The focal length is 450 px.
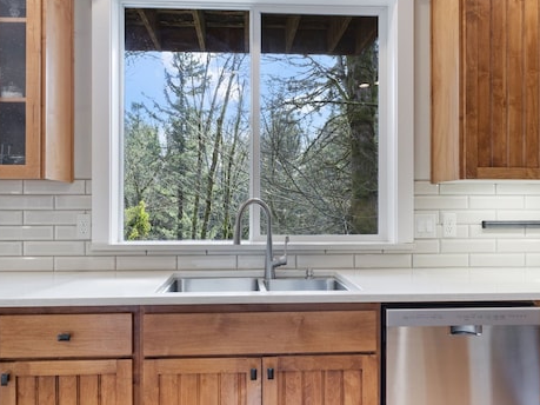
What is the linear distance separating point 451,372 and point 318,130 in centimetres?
131

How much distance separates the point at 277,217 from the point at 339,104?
2.25 ft

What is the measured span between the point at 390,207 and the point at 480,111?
637 millimetres

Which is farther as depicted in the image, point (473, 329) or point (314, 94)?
point (314, 94)

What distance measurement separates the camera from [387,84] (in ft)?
7.70

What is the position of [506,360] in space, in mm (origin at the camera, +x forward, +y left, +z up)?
(1644, -869, -582)

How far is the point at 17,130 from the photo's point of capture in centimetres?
186

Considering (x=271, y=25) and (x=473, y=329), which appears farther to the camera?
(x=271, y=25)

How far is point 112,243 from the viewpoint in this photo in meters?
2.17

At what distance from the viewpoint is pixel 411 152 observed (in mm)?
2260

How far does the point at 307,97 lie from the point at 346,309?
1195mm

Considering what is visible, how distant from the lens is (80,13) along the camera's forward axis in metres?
2.18

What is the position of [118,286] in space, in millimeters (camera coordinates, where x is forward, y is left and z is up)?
(1789, 610, -338)

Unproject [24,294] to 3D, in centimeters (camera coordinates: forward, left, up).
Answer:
(161, 89, -34)

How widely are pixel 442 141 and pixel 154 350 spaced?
1584mm

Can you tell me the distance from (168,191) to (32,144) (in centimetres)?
69

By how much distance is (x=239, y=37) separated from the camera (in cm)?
236

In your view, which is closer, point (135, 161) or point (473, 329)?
point (473, 329)

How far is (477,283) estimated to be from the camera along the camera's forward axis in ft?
6.07

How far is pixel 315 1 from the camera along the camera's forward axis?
2319mm

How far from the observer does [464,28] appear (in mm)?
1953
